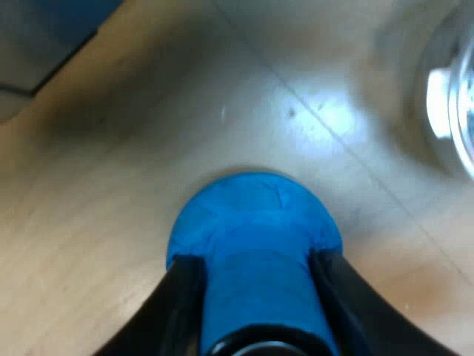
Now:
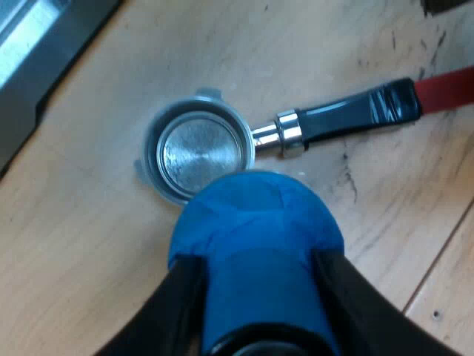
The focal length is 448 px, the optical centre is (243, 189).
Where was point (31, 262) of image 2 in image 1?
[131, 205]
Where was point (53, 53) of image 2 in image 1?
out of view
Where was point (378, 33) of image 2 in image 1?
out of view
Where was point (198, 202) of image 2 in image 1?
moved
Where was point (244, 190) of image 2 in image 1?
moved
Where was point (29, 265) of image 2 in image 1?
[126, 209]
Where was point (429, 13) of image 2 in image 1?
out of view
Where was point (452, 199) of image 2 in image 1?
out of view
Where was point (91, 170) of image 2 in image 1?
[276, 54]
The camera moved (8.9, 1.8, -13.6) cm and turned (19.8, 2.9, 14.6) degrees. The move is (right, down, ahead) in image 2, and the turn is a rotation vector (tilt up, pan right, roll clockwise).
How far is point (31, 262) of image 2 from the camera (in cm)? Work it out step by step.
Match in image 1: (131, 205)
Lens distortion: small
With the camera's turn undone = (131, 205) rotated by (-19.8, -2.9, -14.6) degrees = (125, 403)
Disparity in y = 403 - 262 = 141 px
Pixels from centre = 403 - 189 = 214 px
Depth = (focal length * move down - pixels from centre * move ahead) / disparity = (448 * 1.8 - 214 * (-13.6)) / 141 = (806.4 - (-2910.4)) / 141 = 3716.8 / 141 = 26.4 cm
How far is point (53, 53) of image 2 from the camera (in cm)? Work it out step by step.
Match in image 1: out of view, so can't triangulate
Depth ~ 23.6 cm
